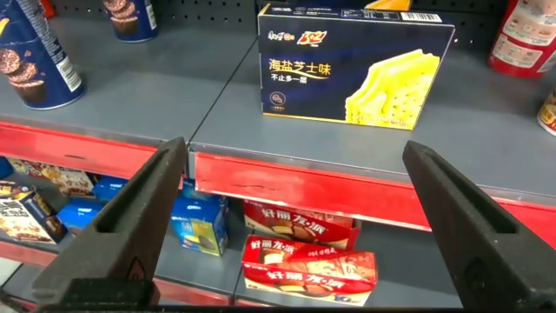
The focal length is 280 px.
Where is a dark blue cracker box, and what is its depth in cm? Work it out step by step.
Location: (354, 78)
Edge pixels: (260, 65), (440, 65)
Size in the image = 440 - 260 = 180 px
True size: about 17.2 cm
Distance = focal length * true size / size in the image = 280 * 17.2 / 180 = 26.8 cm
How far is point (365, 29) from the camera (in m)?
0.254
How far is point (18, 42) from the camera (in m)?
0.274
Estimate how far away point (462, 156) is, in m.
0.279
